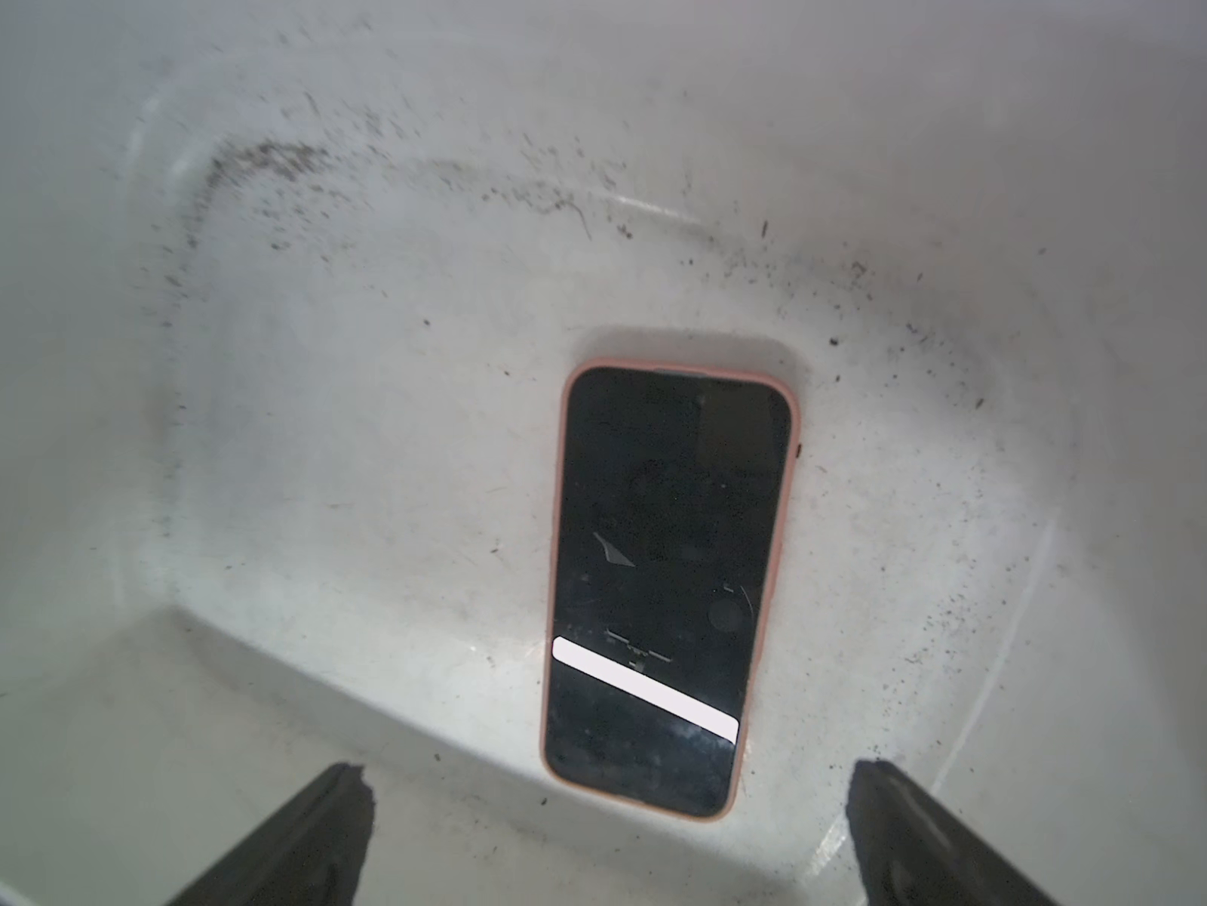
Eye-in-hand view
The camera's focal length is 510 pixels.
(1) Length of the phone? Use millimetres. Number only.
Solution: 156
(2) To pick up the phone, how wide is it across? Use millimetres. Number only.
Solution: 74
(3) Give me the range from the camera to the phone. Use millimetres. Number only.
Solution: 177
